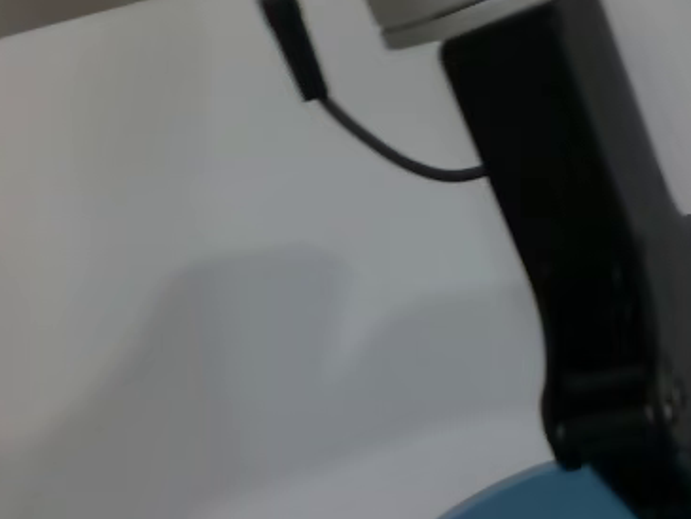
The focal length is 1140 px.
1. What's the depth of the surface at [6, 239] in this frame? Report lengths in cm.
58.4cm
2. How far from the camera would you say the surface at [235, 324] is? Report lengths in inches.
20.0in
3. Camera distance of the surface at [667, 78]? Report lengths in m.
0.549m
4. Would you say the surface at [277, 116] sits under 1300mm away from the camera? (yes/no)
yes
